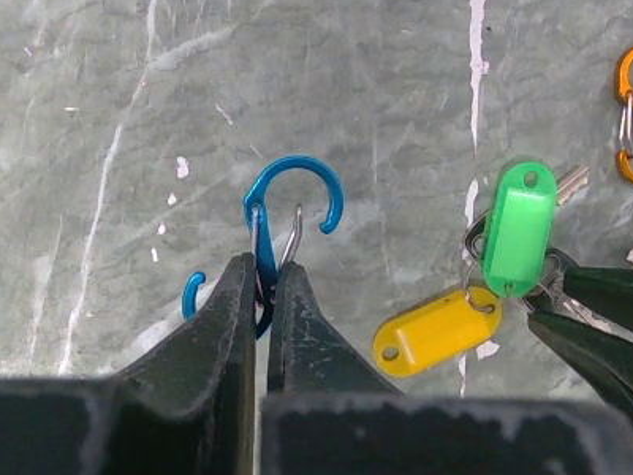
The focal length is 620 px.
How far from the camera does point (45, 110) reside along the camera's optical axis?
7.57 inches

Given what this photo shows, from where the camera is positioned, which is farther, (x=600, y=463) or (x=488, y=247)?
(x=488, y=247)

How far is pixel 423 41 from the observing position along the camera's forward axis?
207 mm

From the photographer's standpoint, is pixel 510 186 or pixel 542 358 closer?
pixel 510 186

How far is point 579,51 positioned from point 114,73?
0.160 meters

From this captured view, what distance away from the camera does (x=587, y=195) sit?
22.9cm

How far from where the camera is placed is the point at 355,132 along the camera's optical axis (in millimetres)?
210

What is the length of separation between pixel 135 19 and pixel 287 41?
0.049 m

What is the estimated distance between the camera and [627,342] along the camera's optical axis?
0.582 ft

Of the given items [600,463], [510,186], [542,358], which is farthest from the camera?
[542,358]

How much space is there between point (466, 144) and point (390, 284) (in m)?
0.056

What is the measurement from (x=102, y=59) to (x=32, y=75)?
0.022 meters

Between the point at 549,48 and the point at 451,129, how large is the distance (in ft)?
0.147

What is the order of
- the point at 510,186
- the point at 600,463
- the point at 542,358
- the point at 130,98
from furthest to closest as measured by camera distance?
the point at 542,358
the point at 510,186
the point at 130,98
the point at 600,463

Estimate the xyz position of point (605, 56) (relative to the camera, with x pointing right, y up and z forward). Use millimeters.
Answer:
(103, 65, 219)

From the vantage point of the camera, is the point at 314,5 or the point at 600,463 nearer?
the point at 600,463

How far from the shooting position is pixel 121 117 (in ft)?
0.645

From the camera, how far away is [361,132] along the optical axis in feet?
0.690

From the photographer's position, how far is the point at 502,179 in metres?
0.222

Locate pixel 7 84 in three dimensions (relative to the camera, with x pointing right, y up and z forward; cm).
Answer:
(-9.7, 4.8, 18.9)

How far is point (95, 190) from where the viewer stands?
20.0 cm

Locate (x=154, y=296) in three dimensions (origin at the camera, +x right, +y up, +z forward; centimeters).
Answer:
(-5.5, -2.0, 21.0)

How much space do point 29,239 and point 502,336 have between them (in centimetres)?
17.0
